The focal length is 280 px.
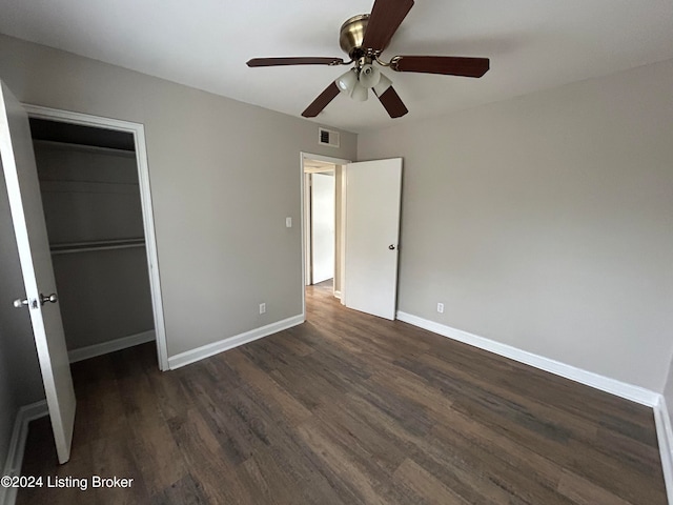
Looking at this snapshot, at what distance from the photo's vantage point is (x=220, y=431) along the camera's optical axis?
182 cm

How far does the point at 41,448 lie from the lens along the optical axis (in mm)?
1670

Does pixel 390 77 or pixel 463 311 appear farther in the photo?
pixel 463 311

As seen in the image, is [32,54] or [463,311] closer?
[32,54]

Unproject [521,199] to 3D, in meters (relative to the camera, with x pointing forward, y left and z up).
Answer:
(2.54, -1.67, 0.48)

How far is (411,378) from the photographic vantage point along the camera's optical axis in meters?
2.40

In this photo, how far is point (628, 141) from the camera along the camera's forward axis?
6.63 ft

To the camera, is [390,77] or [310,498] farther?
[390,77]

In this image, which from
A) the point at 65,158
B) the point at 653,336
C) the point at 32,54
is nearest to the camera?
the point at 32,54

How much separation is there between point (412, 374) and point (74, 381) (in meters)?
2.82

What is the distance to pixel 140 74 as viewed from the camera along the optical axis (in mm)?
2104

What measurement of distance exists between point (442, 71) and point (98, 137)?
2786mm

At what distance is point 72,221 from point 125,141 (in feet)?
2.86

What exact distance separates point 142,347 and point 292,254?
1803 mm

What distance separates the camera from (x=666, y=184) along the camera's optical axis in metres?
1.92

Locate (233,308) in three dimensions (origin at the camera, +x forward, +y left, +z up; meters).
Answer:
(2.84, 1.04, -0.57)

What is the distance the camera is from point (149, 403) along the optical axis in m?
2.05

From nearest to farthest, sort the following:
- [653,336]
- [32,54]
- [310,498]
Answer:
[310,498], [32,54], [653,336]

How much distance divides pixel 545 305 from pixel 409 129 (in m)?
2.27

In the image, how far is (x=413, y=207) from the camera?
333 cm

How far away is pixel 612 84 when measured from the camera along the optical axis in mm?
2039

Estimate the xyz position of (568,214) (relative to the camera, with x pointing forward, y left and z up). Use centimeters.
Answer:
(231, -190, 32)

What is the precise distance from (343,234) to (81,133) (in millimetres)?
2838
